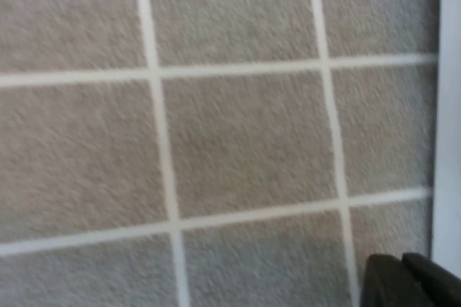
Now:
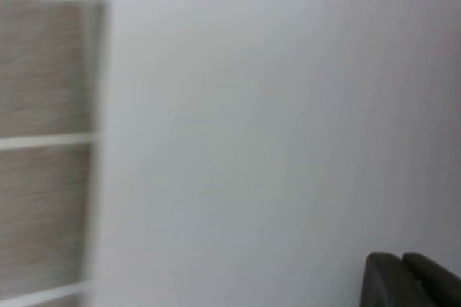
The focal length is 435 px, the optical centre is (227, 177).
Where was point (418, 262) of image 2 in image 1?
on the gripper
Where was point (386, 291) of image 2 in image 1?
on the gripper
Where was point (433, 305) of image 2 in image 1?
on the gripper
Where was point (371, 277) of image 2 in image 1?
on the gripper
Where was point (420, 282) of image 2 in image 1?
on the gripper
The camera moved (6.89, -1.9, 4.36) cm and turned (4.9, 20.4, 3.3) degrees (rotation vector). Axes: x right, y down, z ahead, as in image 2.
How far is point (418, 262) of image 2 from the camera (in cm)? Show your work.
Match in image 1: it moves with the camera, so can't triangulate
Depth by eye: about 10.4 cm
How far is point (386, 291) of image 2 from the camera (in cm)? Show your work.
Match in image 1: it moves with the camera, so can't triangulate
Depth by eye: about 9.1 cm
